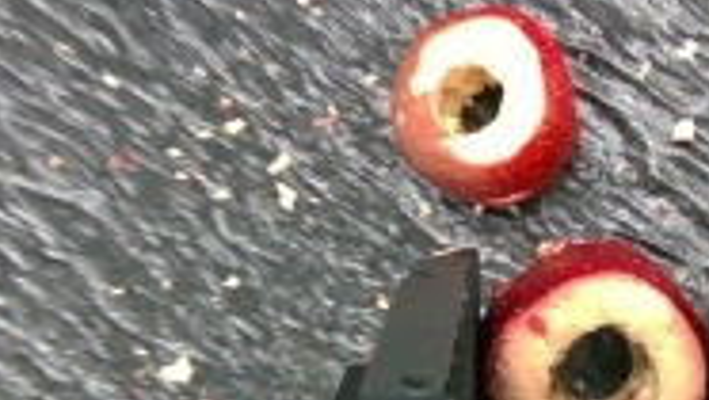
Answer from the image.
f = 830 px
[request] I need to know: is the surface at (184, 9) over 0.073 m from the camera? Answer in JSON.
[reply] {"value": true}
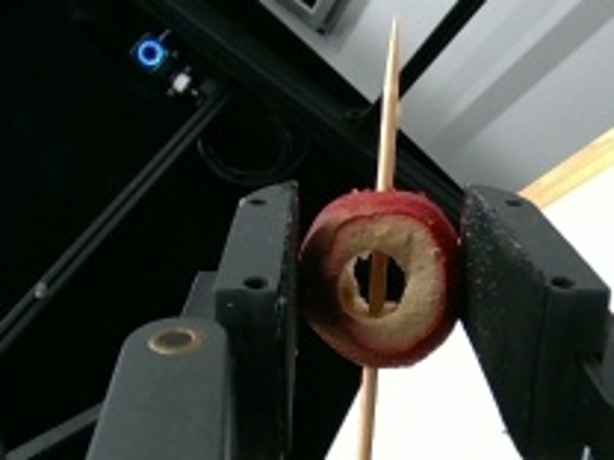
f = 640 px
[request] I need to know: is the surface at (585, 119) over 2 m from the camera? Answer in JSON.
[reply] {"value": false}
